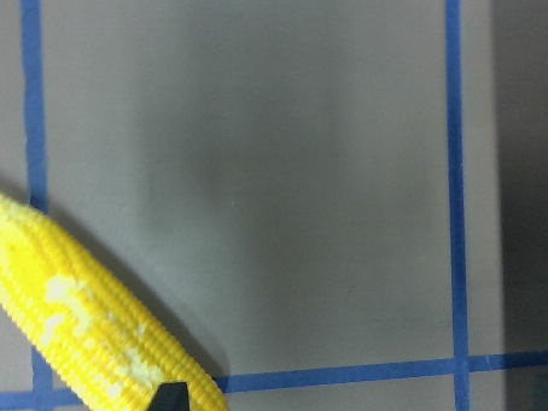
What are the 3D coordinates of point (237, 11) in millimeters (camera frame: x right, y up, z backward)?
(-21, 110, -316)

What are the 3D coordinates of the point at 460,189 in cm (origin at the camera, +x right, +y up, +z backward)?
(11.5, 1.0, -33.9)

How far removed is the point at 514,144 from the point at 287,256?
16.0 centimetres

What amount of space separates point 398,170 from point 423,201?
25mm

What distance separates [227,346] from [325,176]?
113mm

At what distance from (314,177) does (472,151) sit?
0.10 meters

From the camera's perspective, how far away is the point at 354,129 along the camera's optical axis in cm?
32.9

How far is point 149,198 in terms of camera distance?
316 mm

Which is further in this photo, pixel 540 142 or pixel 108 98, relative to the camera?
pixel 540 142

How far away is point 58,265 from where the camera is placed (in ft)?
0.90

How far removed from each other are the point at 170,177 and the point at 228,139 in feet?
0.13

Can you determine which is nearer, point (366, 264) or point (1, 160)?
point (1, 160)

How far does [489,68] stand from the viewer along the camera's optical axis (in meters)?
0.34

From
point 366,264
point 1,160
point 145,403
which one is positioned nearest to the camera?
point 145,403

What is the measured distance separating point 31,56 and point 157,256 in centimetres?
12.6

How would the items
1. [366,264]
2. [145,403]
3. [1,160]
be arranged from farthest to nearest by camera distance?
[366,264] > [1,160] > [145,403]

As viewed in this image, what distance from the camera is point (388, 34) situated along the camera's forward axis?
1.078ft

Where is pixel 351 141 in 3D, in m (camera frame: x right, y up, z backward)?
(0.046, 0.038, -0.329)

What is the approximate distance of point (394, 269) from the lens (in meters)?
0.34

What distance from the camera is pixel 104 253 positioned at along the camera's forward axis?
0.32 m

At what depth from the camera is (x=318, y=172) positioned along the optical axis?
0.33 metres

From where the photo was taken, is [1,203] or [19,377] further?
[19,377]

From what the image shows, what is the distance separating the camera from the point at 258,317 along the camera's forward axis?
327 mm
